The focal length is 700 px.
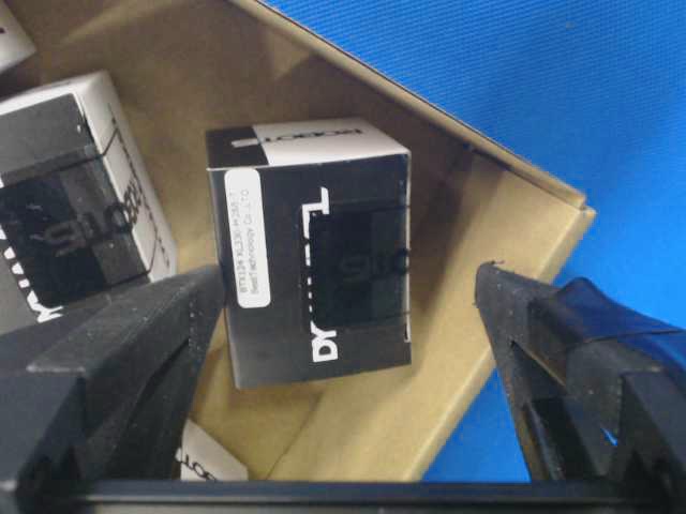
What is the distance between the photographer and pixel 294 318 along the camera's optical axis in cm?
17.3

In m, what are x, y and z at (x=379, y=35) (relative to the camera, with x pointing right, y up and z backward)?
(0.012, 0.067, -0.201)

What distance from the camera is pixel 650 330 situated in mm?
104

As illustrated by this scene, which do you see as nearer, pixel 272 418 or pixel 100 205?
pixel 100 205

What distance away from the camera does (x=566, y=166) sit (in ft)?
0.751

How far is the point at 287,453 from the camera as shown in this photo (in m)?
0.249

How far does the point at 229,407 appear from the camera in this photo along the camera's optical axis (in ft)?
0.784

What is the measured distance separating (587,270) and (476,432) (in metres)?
0.074

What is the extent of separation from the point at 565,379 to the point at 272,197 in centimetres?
7.9

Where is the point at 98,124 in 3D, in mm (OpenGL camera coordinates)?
(-53, 31, -153)

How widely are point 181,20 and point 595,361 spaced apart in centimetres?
14.4

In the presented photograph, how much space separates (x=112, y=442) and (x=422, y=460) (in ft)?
0.281

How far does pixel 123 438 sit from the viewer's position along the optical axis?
4.75 inches

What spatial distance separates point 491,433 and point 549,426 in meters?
0.150

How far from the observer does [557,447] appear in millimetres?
119

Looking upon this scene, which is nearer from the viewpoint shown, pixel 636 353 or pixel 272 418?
pixel 636 353

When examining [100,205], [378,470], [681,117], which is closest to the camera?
[100,205]

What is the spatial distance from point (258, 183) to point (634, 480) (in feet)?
0.334

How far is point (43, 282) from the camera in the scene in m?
0.157

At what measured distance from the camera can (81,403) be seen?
0.089 m

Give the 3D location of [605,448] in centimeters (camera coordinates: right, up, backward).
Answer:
(4.5, -3.1, -11.8)

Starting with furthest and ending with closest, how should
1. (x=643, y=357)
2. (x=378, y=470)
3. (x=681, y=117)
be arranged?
1. (x=681, y=117)
2. (x=378, y=470)
3. (x=643, y=357)
